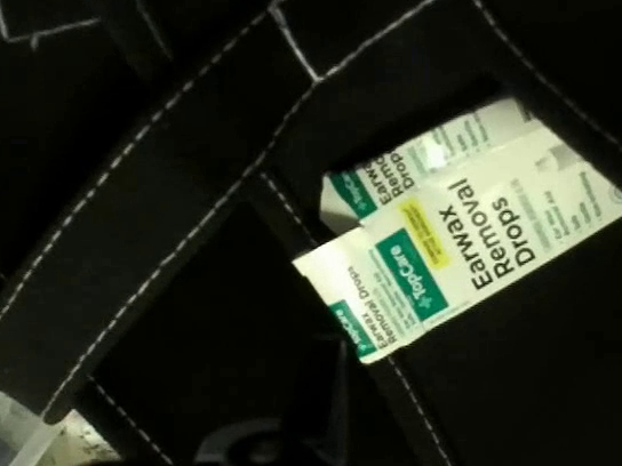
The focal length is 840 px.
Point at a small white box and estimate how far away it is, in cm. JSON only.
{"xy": [480, 234], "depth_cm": 25.0}
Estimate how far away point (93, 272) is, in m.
0.220
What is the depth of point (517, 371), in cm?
26.8
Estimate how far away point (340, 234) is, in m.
0.251
